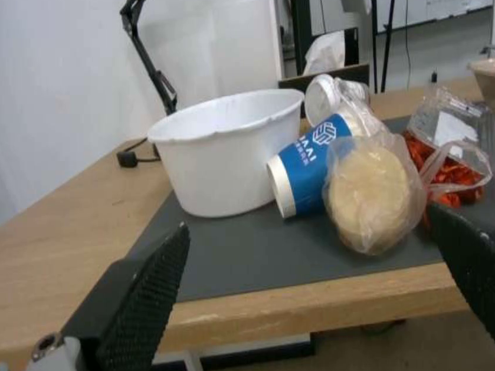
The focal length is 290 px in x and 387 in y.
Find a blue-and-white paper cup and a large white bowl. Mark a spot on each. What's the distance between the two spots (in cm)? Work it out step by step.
Blue-and-white paper cup: pixel (305, 164), depth ≈ 32.6 cm
Large white bowl: pixel (228, 149), depth ≈ 33.7 cm
Gap across the image ≈ 8.9 cm
Depth gap = 33.7 - 32.6 = 1.1 cm
Total distance = √(gap across the image² + depth gap²) = √(8.9² + 1.1²) = 9.0 cm
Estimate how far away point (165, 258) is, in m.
0.10
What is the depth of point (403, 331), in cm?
117.1
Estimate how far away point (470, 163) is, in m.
0.31
